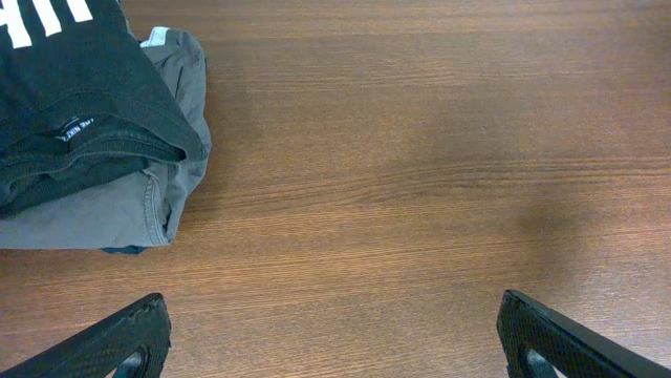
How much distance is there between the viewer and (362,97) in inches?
18.08

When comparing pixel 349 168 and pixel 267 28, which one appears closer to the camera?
pixel 349 168

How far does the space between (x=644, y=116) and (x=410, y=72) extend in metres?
0.339

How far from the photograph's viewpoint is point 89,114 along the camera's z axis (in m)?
0.303

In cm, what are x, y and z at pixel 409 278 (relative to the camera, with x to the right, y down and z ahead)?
(7.7, 9.4, 35.8)

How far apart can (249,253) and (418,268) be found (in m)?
0.181

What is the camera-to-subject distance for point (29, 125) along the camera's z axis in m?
0.294

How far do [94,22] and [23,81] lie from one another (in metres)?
0.081

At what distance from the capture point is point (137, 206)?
11.89 inches

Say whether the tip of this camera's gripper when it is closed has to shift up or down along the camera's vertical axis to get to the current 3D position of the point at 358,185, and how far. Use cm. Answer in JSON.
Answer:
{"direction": "up", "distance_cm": 3.9}

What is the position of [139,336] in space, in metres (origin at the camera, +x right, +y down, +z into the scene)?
(-0.047, 0.035, 0.081)

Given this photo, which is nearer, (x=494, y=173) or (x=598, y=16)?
(x=494, y=173)

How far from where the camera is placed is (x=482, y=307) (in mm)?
350

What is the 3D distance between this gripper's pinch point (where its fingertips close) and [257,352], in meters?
0.263

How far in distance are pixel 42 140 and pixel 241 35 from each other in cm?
29.6

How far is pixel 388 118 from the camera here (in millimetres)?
447

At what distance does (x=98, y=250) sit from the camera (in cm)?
34.8

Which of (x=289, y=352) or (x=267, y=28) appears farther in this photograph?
(x=267, y=28)

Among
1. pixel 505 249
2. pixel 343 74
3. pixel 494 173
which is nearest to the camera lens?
pixel 505 249

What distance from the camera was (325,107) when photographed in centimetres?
44.8

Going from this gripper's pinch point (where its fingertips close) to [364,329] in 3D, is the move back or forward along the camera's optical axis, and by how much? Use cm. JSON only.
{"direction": "forward", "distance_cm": 23.8}

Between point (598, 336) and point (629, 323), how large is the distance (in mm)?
399

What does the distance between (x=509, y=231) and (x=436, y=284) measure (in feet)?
0.362

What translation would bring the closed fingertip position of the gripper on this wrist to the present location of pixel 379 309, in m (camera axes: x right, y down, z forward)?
(0.044, 0.087, 0.248)

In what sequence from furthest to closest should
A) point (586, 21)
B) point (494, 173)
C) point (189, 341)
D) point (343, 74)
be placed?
point (586, 21) → point (343, 74) → point (494, 173) → point (189, 341)

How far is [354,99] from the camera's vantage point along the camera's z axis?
18.01 inches

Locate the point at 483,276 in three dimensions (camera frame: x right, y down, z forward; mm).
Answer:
(159, 94, 365)
